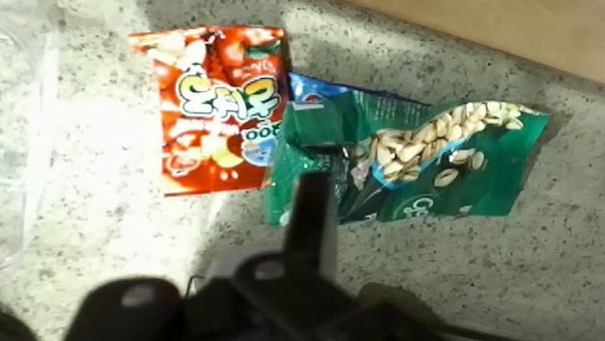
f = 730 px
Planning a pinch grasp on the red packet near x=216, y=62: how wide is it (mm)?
90 millimeters.
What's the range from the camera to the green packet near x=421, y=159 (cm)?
51.0 centimeters.
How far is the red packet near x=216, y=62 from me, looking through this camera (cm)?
50.3 centimeters.
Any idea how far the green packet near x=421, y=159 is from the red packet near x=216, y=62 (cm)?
15.5 centimeters.
